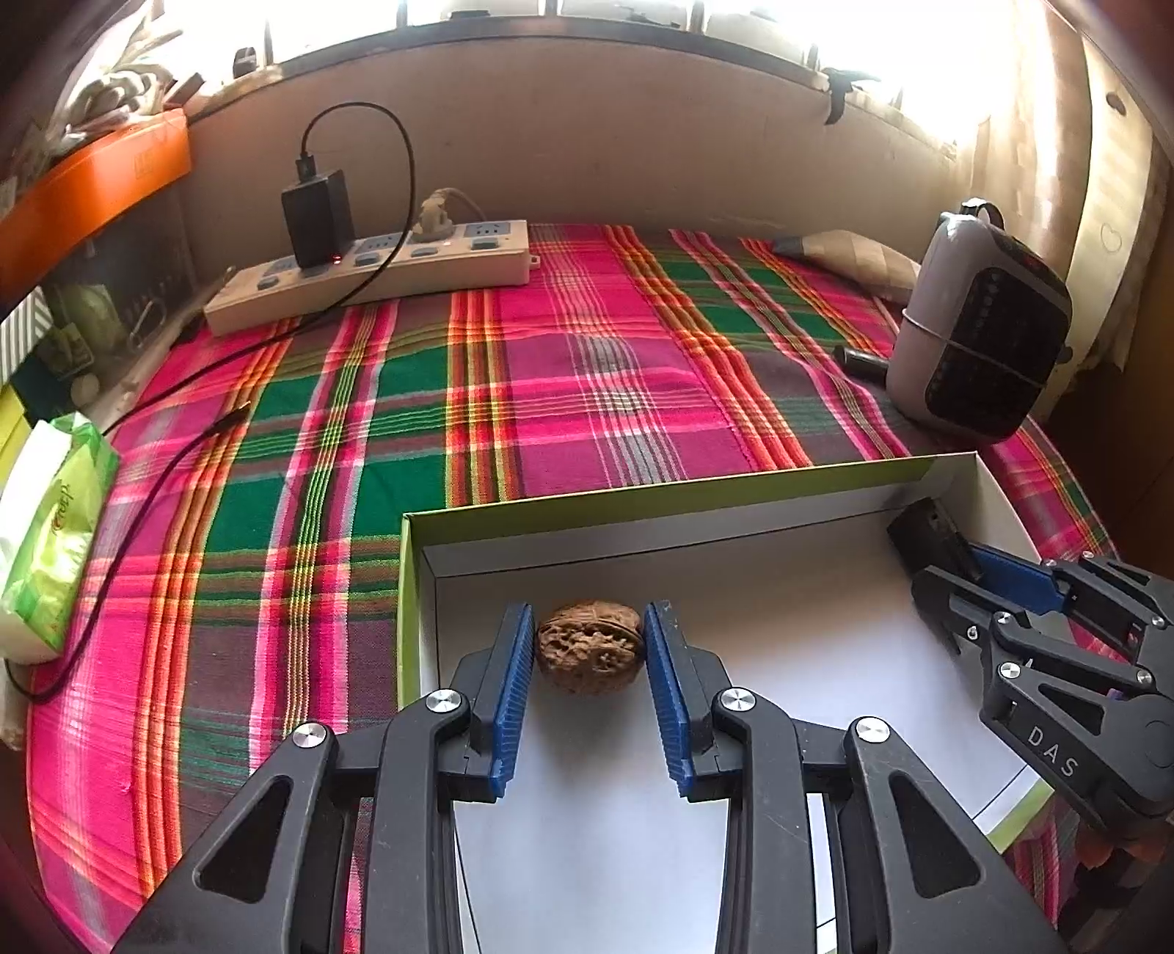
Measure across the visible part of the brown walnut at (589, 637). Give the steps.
Physical span ≈ 2.5 cm
Endpoints: (589, 600), (589, 693)
Span in pixels = 693 - 600 = 93 px
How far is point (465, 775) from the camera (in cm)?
6.4
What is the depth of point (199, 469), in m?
0.16
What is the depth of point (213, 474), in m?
0.16
